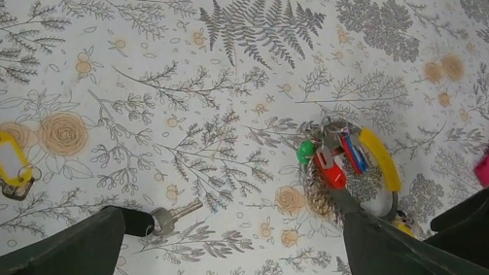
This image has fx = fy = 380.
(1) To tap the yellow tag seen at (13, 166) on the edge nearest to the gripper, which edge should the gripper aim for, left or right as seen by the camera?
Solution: Right.
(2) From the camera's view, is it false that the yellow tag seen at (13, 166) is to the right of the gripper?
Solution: Yes.
